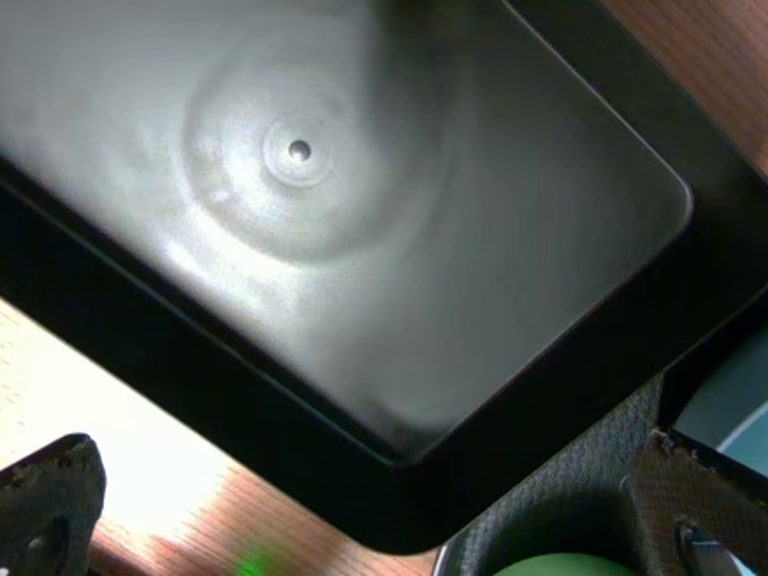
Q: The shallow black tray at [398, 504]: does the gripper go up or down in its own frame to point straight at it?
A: down
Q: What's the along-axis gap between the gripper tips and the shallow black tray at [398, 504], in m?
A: 0.098m
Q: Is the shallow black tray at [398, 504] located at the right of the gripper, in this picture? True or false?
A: true
